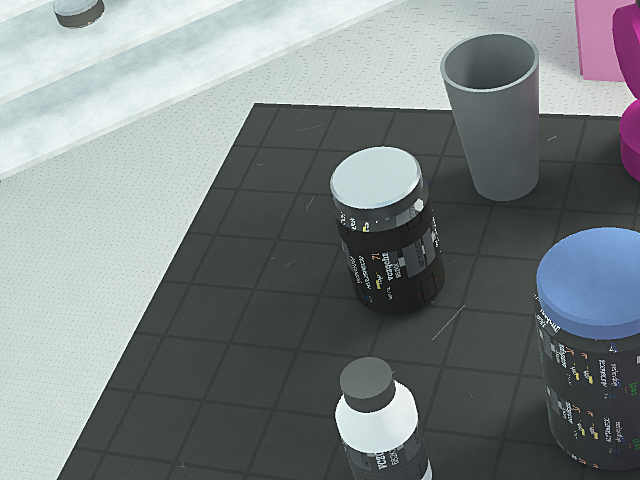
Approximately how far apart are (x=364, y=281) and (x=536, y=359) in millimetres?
125

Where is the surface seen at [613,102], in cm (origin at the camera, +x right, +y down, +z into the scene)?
(46.4, -21.7, 201.8)

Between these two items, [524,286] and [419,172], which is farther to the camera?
[524,286]

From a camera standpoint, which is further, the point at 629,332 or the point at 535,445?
the point at 535,445

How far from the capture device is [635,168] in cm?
91.6

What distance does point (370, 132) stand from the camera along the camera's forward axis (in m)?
1.030

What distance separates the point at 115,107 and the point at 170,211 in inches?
12.31

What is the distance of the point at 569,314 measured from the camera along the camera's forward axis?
0.675 metres

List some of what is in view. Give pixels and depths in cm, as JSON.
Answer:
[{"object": "cup", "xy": [496, 113], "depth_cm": 87.4}, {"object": "jar", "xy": [387, 230], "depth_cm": 81.9}]

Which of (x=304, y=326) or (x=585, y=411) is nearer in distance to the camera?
(x=585, y=411)

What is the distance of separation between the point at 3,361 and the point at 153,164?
17.53 inches

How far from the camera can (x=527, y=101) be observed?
34.53 inches

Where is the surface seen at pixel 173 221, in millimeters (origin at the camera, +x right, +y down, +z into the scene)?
(-233, -29, 2031)

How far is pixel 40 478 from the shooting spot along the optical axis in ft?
5.608

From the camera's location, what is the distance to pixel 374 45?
7.421 feet

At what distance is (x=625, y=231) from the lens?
710mm

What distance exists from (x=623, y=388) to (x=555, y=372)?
39mm

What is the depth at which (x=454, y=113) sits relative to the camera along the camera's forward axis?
35.47 inches
